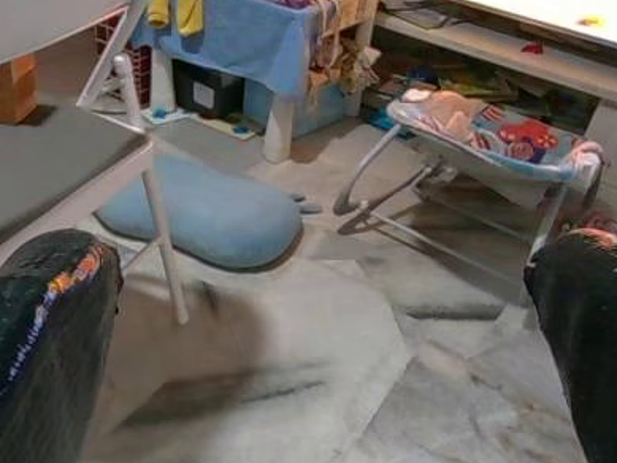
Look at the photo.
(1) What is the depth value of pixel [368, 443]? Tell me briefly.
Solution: Close to 105.4cm.
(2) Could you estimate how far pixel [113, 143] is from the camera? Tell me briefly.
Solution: 93.0cm, roughly.
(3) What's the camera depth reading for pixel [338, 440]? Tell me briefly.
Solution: Depth: 105.1cm.
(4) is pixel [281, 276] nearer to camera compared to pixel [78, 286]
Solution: No
